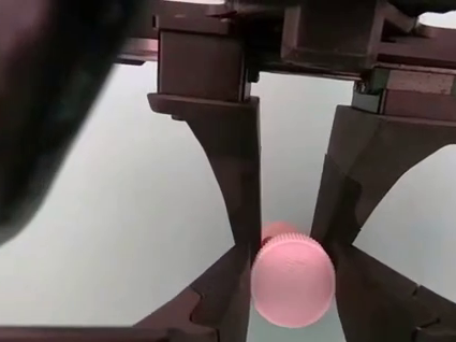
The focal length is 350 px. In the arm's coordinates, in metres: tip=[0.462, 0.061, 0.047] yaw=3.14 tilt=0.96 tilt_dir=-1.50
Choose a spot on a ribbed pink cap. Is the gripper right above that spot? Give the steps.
Ribbed pink cap: at (293, 272)
Going straight down, the gripper lands at: (289, 253)
Gap right in the image ~ 0.001 m
Gap up in the image ~ -0.009 m
Image right, in the arm's axes = (cos(yaw), sin(yaw)) = (cos(3.14), sin(3.14)) = (-1.000, 0.002)
Image up, in the arm's axes = (-sin(yaw), cos(yaw)) = (-0.002, -1.000)
Move = gap right * image right + gap up * image up = 0.001 * (-1.000, 0.002) + (-0.009) * (-0.002, -1.000) = (-0.001, 0.009) m
New position = tip + move = (0.462, 0.061) + (-0.001, 0.009) = (0.461, 0.070) m
Distance to move = sqrt((-0.001)**2 + 0.009**2) = 0.009 m
Lined up (within 0.02 m)? 0.009 < 0.02, so yes
